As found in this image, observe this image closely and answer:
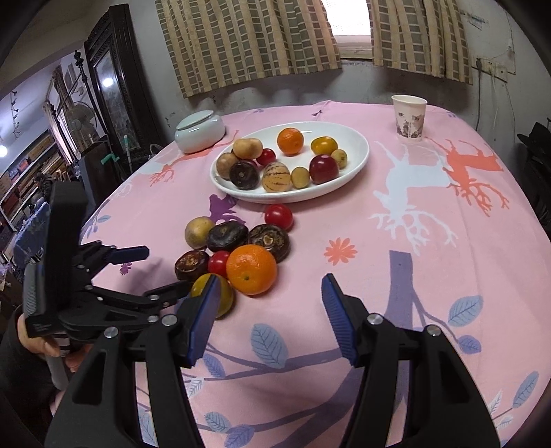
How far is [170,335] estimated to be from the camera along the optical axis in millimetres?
67

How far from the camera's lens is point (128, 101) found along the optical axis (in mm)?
1015

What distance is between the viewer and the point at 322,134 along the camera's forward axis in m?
0.373

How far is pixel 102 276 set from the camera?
25.5 centimetres

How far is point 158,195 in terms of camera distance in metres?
0.377

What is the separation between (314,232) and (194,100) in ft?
4.446

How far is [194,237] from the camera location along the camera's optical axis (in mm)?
238

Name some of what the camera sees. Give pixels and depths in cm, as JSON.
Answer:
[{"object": "round orange", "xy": [251, 270], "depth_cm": 17.2}]

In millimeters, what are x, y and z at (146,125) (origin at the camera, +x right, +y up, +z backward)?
(-905, 707, -1192)

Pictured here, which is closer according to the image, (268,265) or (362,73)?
(268,265)

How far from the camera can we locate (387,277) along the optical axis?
0.168m

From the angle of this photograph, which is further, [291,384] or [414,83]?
[414,83]

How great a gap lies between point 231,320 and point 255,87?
116.1 cm

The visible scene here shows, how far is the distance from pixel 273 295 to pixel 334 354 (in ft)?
0.256

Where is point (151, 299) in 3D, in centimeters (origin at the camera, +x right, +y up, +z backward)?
(-9.8, -6.0, -14.4)

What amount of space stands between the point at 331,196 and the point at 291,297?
144 millimetres

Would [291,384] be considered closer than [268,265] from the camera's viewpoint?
Yes

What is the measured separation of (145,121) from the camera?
1174mm
